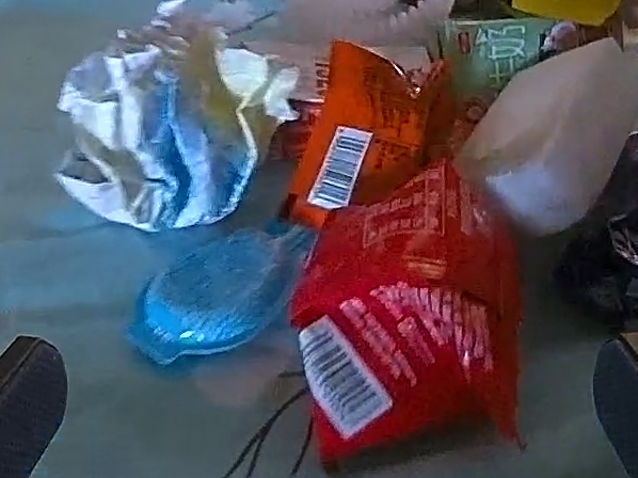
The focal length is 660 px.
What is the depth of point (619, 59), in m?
0.23
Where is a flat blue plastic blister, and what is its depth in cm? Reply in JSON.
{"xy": [212, 301], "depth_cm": 18.9}
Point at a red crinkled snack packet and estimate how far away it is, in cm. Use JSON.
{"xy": [410, 306], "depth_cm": 16.7}
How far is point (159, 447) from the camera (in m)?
0.16
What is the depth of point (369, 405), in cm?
16.1
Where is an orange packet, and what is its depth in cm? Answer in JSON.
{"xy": [367, 136], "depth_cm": 22.5}
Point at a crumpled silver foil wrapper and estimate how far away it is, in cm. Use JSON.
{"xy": [164, 136], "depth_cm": 19.6}
